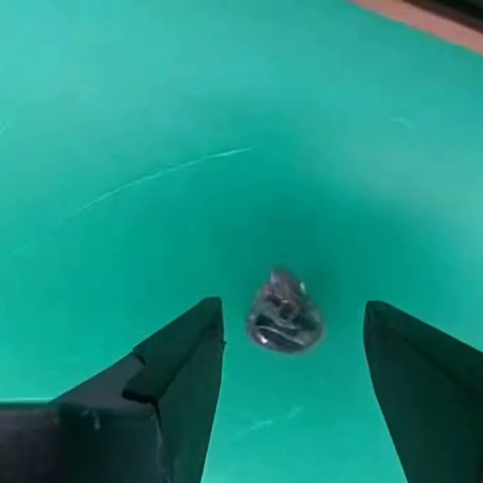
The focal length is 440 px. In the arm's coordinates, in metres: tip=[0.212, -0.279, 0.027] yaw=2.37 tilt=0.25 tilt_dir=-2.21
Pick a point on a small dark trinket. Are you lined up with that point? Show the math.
Small dark trinket: pixel (285, 318)
Spot straight below the gripper: (293, 301)
Gap right in the picture ≈ -0.002 m
Gap up in the picture ≈ -0.005 m
Picture right, in the arm's axes = (cos(yaw), sin(yaw)) = (cos(2.37), sin(2.37)) = (-0.717, 0.697)
Picture up, in the arm's axes = (-sin(yaw), cos(yaw)) = (-0.697, -0.717)
Move = gap right × picture right + gap up × picture up = -0.002 × (-0.717, 0.697) + (-0.005) × (-0.697, -0.717) = (0.005, 0.002) m
Target = tip + move = (0.212, -0.279) + (0.005, 0.002) = (0.217, -0.277) m
Length of the move = √(0.005² + 0.002²) = 0.005 m
Lined up (within 0.02 m)? 0.005 < 0.02, so yes
